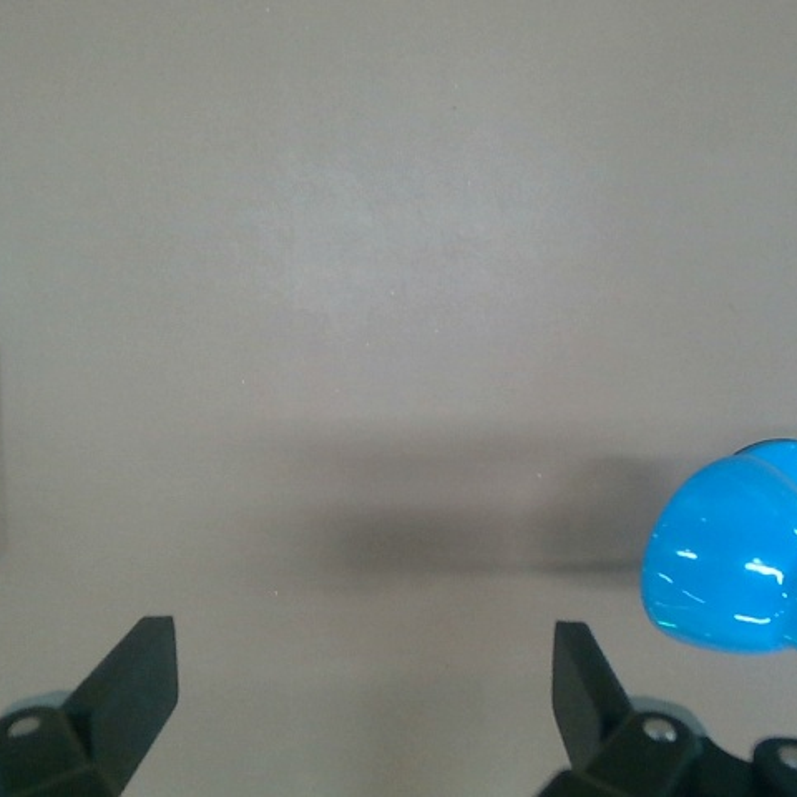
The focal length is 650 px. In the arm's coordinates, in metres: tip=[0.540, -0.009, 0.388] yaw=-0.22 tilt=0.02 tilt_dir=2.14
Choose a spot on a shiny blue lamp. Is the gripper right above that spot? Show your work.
Shiny blue lamp: pixel (767, 567)
Going straight down, the gripper lands at: (405, 424)
Offset right in the picture ≈ 0.190 m
Offset up in the picture ≈ -0.045 m
Picture right, in the arm's axes = (cos(yaw), sin(yaw)) = (cos(-0.22), sin(-0.22)) = (0.976, -0.218)
Picture up, in the arm's axes = (-sin(yaw), cos(yaw)) = (0.218, 0.976)
Move = offset right · picture right + offset up · picture up = 0.190 · (0.976, -0.218) + (-0.045) · (0.218, 0.976) = (0.176, -0.085) m
New position = tip + move = (0.540, -0.009) + (0.176, -0.085) = (0.716, -0.094) m
Distance to move = √(0.176² + (-0.085)²) = 0.195 m
Lined up (within 0.02 m)? 0.195 ≥ 0.02, so no
